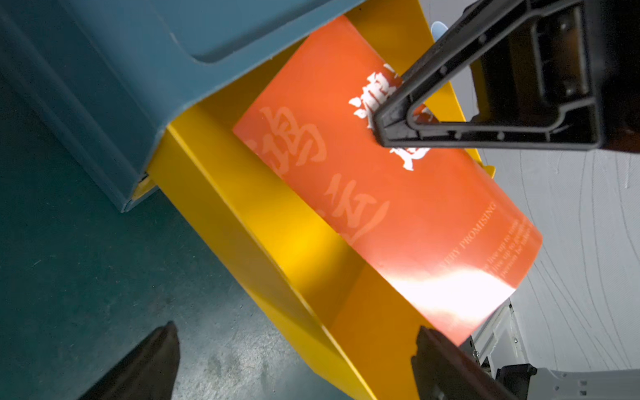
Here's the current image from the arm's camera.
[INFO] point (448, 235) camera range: 12.0 cm.
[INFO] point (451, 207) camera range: 12.0 cm.
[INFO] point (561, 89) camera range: 10.5 cm.
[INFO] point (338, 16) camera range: 10.8 cm.
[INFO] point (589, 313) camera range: 61.0 cm.
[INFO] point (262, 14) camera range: 9.1 cm.
